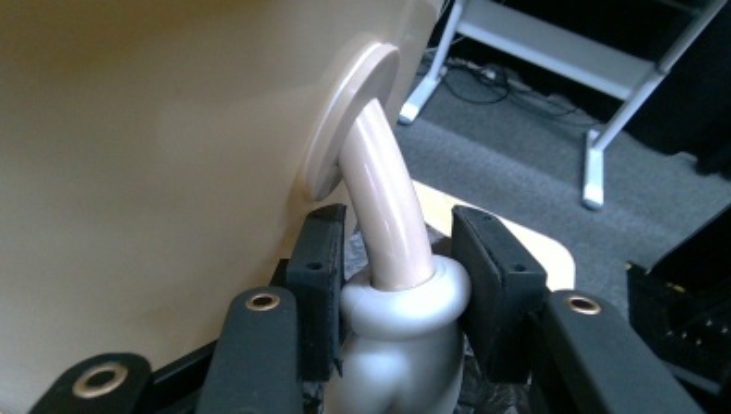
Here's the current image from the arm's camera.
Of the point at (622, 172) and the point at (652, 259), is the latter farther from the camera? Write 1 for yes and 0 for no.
0
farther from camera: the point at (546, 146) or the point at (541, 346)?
The point at (546, 146), it's more distant.
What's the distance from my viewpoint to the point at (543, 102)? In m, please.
Looks like 1.84 m.
